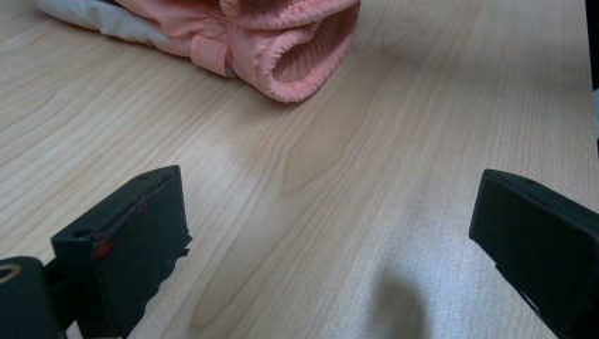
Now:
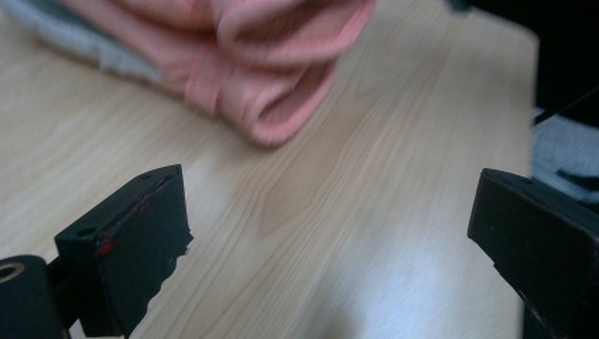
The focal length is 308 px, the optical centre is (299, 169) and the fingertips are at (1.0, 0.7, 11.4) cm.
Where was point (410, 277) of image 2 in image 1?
[464, 238]
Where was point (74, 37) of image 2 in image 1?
[71, 1]
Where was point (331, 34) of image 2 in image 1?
out of view
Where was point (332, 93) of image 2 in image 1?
[358, 41]
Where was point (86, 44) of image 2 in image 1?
[85, 7]
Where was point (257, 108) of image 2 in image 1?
[269, 67]
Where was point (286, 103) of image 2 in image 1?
[305, 56]
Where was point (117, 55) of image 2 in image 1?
[117, 17]
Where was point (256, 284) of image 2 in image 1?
[282, 248]
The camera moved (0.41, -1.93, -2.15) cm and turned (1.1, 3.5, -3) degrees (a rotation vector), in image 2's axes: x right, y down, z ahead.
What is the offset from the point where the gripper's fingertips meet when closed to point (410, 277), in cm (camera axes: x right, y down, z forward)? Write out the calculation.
In image 1: (464, 238)
Lens distortion: small
Without the rotation = (464, 238) rotated by (-1.1, -3.5, 3) degrees = (437, 250)
Parallax in x = 437 − 410 = 27 px
Pixels from centre = 437 − 299 = 138 px
Depth = (focal length × move right − pixels from centre × move ahead) / parallax = (308 × 0.41 − 138 × (-2.15)) / 27 = (126.28 − (-296.7)) / 27 = 422.98 / 27 = 15.7 cm
Right of the camera = (x − centre x) × depth / focal length = (410 − 299) × 15.7 / 308 = 5.7 cm
Down from the camera = (y − centre y) × depth / focal length = (277 − 169) × 15.7 / 308 = 5.5 cm
Offset = (right, down, depth) − fingertips = (5.7, 5.5, 15.7) − (1.0, 0.7, 11.4) = (4.7, 4.8, 4.3) cm
Between the fingers? no
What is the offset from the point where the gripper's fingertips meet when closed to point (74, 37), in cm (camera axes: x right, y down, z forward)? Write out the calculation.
In image 1: (71, 1)
Lens distortion: small
Without the rotation = (71, 1) rotated by (-1.1, -3.5, 3) degrees = (53, -12)
Parallax in y = -12 − 37 = -49 px
Pixels from centre = -12 − 169 = -181 px
Depth = (focal length × move down − pixels from centre × move ahead) / parallax = (308 × (-1.93) − (-181) × (-2.15)) / (-49) = (-594.44 − 389.15) / (-49) = -983.59 / (-49) = 20.1 cm
Right of the camera ≈ -14.9 cm
Down from the camera ≈ -8.8 cm
Offset = (right, down, depth) − fingertips = (-14.9, -8.8, 20.1) − (1.0, 0.7, 11.4) = (-15.9, -9.5, 8.7) cm
Between the fingers? no
